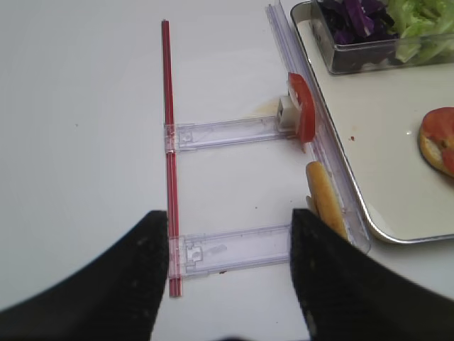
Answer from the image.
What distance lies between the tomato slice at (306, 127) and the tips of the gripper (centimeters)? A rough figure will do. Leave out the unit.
26

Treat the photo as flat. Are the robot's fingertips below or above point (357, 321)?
above

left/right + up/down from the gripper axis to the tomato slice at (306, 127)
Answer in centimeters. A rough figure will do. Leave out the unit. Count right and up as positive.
[8, -4]

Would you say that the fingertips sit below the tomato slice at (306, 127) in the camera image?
yes

